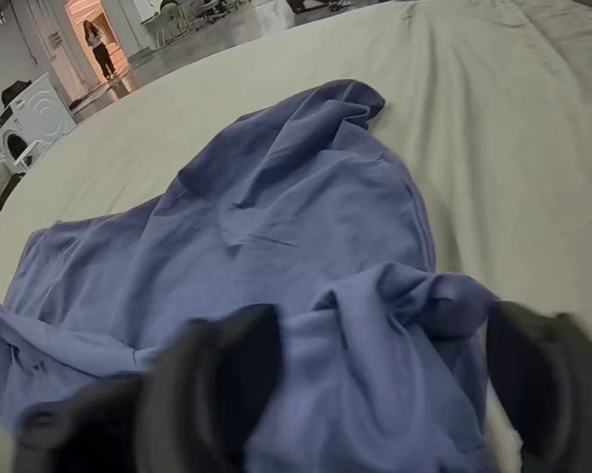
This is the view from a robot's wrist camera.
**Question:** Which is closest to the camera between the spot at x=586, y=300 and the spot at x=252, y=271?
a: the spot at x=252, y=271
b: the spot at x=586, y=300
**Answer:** b

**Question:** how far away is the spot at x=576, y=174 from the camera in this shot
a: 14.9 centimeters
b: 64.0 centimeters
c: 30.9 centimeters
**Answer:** a

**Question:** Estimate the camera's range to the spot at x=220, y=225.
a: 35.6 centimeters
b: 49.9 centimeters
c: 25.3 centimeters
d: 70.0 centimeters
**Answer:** c

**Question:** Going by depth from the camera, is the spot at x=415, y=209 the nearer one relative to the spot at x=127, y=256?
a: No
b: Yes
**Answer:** b

